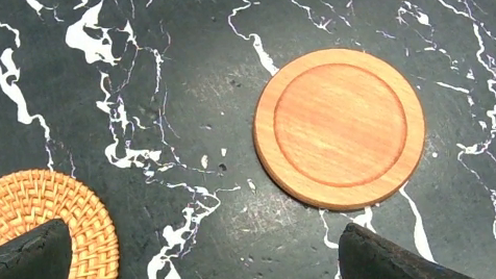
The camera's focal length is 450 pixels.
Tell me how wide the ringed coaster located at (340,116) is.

8.8cm

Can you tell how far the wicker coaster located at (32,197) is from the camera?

24.2cm

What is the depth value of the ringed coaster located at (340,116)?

24.0cm

